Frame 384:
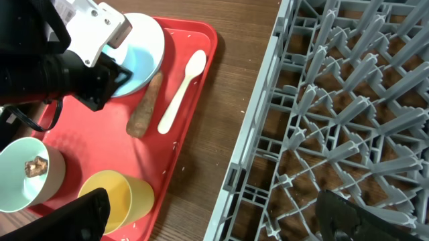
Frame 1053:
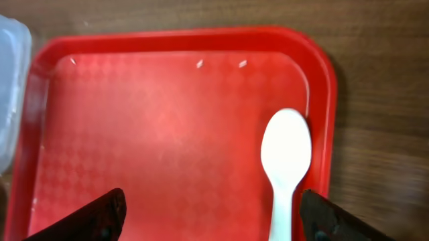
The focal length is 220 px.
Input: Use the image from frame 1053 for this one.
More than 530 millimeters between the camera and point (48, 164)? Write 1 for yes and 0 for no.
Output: 0
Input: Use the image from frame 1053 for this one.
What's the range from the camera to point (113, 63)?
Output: That's 218 millimeters.
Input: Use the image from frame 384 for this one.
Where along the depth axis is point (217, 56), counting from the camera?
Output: Looks like 391 millimeters.
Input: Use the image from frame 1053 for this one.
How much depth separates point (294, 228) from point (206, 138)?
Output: About 29 millimeters further away.
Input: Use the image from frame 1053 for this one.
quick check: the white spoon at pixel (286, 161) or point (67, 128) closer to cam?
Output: Should be the white spoon at pixel (286, 161).
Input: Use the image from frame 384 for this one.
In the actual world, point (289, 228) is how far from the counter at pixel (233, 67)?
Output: About 260 millimeters.
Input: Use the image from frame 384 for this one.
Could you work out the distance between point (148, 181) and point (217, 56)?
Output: roughly 245 millimeters
